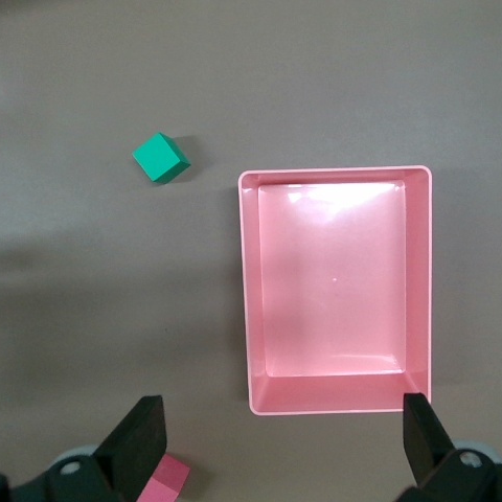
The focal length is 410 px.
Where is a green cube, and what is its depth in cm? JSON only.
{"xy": [160, 159], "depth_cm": 55.1}
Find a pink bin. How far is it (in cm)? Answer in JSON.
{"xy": [337, 240], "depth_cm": 60.7}
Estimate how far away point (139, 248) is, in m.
0.613
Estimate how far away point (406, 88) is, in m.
0.582
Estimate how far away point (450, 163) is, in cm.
59.3
